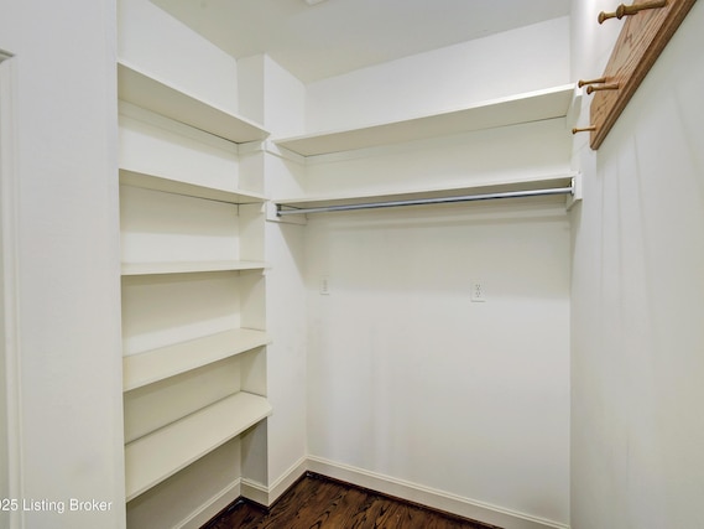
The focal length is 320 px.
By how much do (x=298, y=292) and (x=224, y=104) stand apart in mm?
1290

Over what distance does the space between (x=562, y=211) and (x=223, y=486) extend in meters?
2.57

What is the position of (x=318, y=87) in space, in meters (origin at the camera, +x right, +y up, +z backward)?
(-0.23, 1.26, -2.27)

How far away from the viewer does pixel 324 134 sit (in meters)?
1.87

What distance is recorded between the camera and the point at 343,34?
180 centimetres

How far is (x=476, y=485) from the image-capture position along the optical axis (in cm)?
185

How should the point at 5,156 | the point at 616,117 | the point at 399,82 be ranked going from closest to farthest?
the point at 5,156, the point at 616,117, the point at 399,82

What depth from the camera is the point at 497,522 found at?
1781 mm

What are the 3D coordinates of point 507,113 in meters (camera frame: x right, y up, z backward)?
(0.79, 0.76, -1.56)

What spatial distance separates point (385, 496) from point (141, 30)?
9.75ft

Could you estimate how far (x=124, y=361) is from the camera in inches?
59.5

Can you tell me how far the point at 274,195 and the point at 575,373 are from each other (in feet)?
6.33

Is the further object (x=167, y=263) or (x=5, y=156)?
(x=167, y=263)

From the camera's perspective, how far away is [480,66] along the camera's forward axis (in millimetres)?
1793

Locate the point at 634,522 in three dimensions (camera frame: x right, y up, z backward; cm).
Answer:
(67, -61, -72)

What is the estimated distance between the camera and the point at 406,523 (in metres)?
1.85

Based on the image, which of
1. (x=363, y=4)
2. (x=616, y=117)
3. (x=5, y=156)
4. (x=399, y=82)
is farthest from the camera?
(x=399, y=82)

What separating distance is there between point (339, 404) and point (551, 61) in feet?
8.03

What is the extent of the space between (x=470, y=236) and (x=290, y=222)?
1.18 metres

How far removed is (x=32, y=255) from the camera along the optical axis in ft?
2.38

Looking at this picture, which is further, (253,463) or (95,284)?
(253,463)

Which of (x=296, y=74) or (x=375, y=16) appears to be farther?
(x=296, y=74)

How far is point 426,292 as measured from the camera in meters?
1.98
